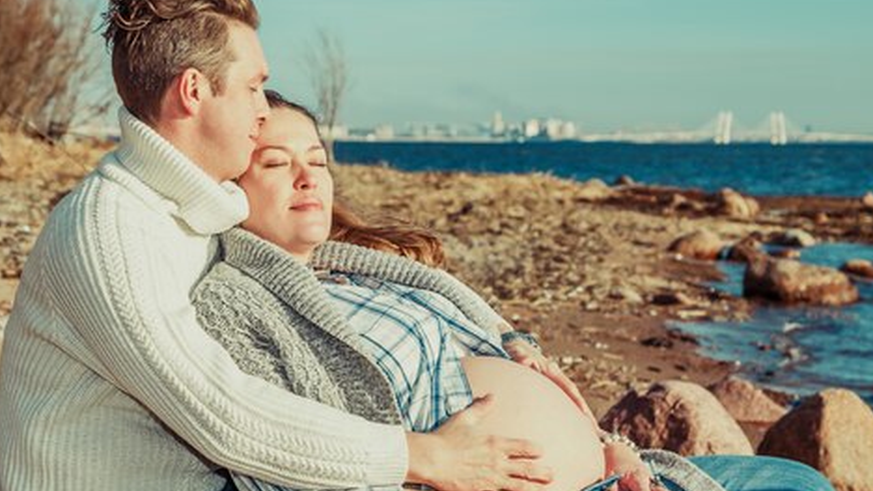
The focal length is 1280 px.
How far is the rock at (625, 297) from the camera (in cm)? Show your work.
Opposite edges: (610, 292), (645, 302)
Real size ≈ 34.0 cm
Size in the image = √((645 - 610)² + (302 - 292)²) = 36 px
Depth = focal length × real size / size in the image = 1280 × 34.0 / 36 = 1208.9 cm
